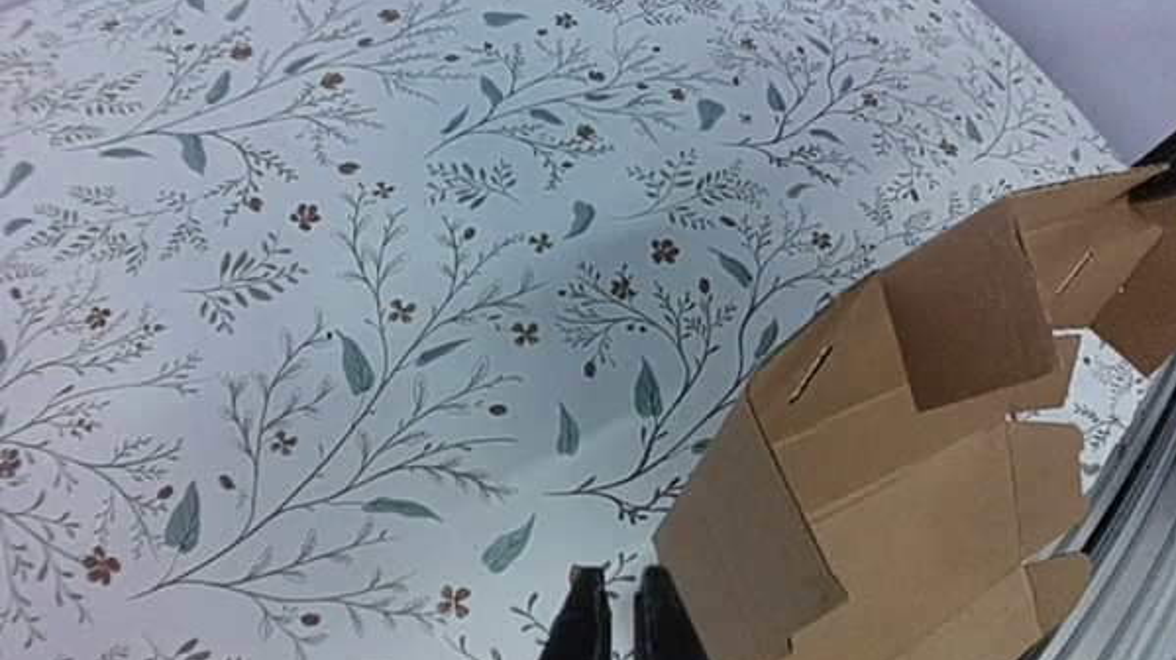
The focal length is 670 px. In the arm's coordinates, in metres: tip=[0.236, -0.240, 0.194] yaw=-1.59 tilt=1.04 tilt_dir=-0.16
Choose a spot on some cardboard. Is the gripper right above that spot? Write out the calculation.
Cardboard: at (853, 535)
Spot straight below the gripper: (624, 597)
Gap right in the picture ~ 0.142 m
Gap up in the picture ~ 0.038 m
Picture right, in the arm's axes = (cos(yaw), sin(yaw)) = (cos(-1.59), sin(-1.59)) = (-0.019, -1.000)
Picture up, in the arm's axes = (-sin(yaw), cos(yaw)) = (1.000, -0.019)
Move = gap right * picture right + gap up * picture up = 0.142 * (-0.019, -1.000) + 0.038 * (1.000, -0.019) = (0.035, -0.143) m
Target = tip + move = (0.236, -0.240) + (0.035, -0.143) = (0.271, -0.383) m
Length of the move = sqrt(0.035**2 + (-0.143)**2) = 0.147 m
Lined up (within 0.02 m)? 0.147 >= 0.02, so no
